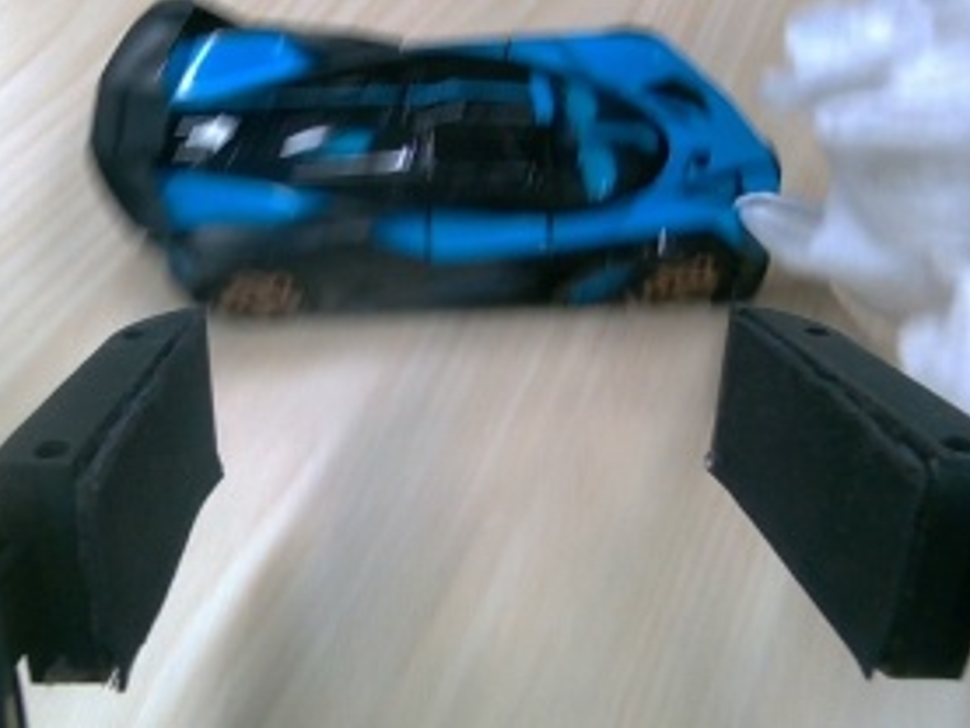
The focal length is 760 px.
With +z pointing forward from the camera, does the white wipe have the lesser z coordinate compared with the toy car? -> Yes
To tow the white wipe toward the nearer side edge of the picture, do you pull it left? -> No
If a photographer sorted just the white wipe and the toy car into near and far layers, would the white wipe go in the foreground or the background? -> The foreground
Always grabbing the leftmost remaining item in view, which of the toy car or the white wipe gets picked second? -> The white wipe
